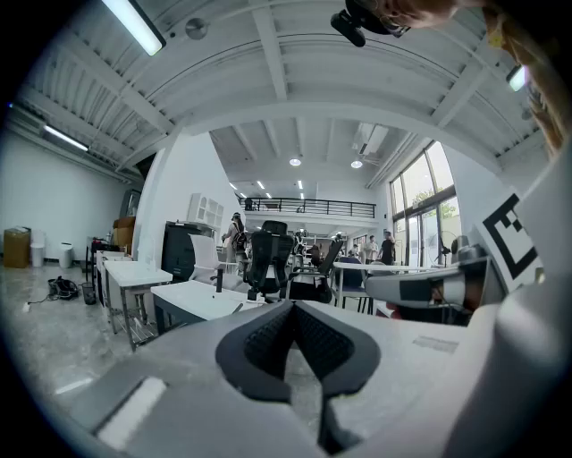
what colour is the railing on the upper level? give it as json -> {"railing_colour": "black"}
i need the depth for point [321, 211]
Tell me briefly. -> Along the camera's viewing axis, point [321, 211] is 6.09 m out.
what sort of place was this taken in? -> it's a large indoor workspace with a high white ceiling and an upper level.
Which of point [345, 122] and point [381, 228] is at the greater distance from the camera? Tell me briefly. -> Of point [345, 122] and point [381, 228], the one sitting further away is point [381, 228].
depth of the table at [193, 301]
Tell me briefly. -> From where the picture was taken, the table at [193, 301] is about 0.66 m away.
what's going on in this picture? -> a wide fisheye view from a gripper looks across a big, bright room with white tables, office chairs and a few people in the background.
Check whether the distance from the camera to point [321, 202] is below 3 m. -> No.
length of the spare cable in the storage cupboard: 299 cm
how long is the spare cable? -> the spare cable is 299 cm long.
